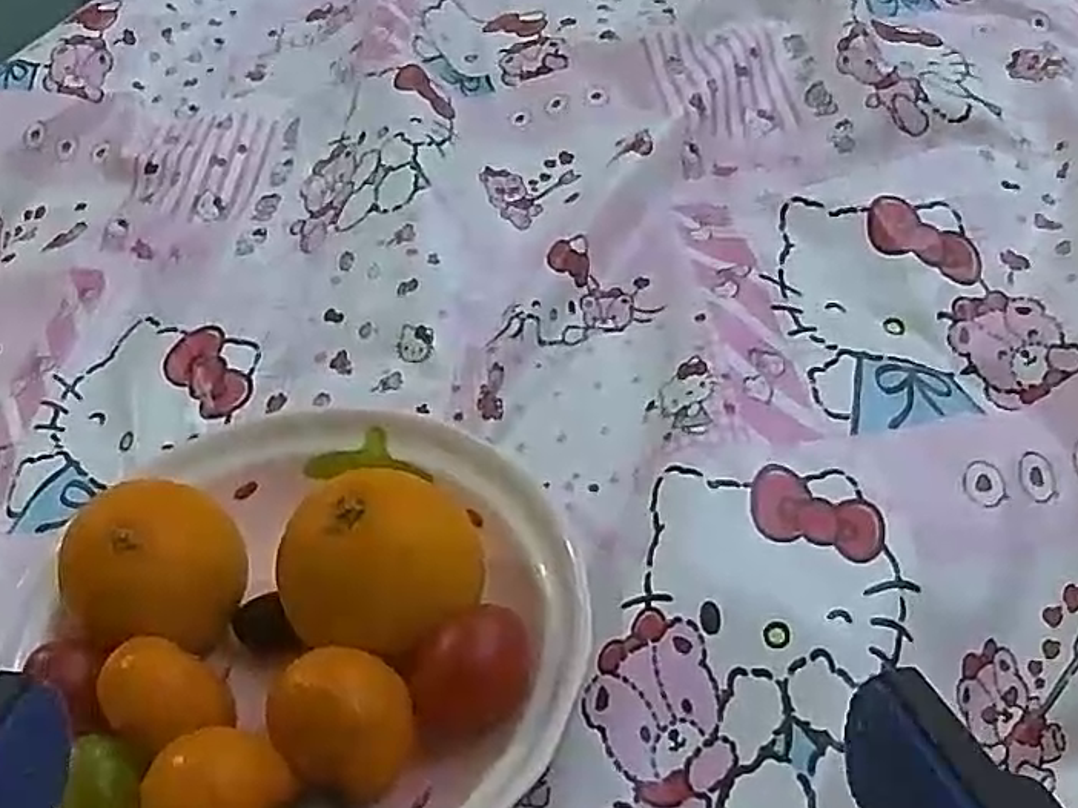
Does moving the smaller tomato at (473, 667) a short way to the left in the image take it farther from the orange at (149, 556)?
no
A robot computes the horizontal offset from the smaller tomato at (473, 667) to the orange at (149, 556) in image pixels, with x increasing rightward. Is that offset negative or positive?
negative
